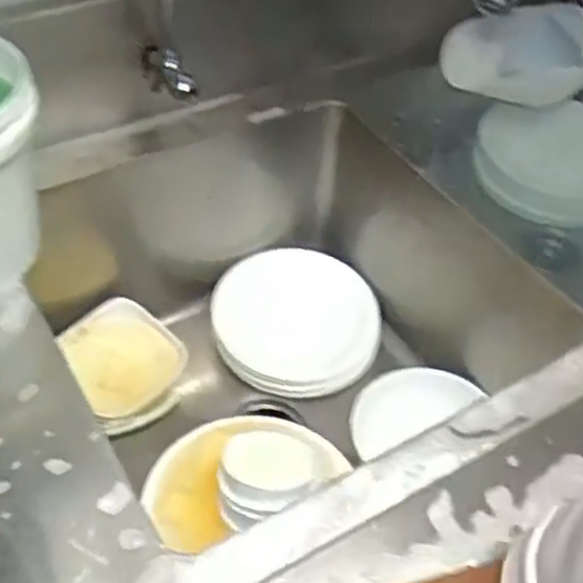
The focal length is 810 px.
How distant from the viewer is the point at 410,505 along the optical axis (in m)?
0.674

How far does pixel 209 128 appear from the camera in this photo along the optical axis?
106.9cm

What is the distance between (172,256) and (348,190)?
0.285 metres

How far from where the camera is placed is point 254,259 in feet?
4.082

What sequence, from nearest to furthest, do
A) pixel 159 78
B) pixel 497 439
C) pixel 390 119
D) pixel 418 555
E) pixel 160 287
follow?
pixel 418 555 → pixel 497 439 → pixel 159 78 → pixel 390 119 → pixel 160 287

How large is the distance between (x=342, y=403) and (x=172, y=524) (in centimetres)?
28.6

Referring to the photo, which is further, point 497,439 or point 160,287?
point 160,287

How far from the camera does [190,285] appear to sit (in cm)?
129.4

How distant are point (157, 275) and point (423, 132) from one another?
1.495 feet

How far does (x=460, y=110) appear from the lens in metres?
1.205

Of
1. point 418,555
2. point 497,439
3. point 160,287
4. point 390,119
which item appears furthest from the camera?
point 160,287

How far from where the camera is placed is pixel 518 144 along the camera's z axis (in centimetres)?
122.2

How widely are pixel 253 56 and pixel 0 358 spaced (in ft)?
1.802

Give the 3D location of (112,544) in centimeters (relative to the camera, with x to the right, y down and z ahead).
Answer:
(-14.0, 19.7, 64.9)

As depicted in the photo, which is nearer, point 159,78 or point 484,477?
point 484,477

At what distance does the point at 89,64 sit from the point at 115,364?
1.297 ft

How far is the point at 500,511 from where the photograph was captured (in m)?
0.668

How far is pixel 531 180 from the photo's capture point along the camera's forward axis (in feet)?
3.946

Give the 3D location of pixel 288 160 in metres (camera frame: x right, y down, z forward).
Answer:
(-0.004, -0.187, 1.155)

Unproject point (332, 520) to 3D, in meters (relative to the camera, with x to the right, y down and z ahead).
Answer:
(0.033, 0.184, 0.674)

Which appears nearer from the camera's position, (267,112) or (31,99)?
(31,99)

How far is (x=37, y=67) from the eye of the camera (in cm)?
97.9

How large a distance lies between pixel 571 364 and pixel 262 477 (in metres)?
0.340
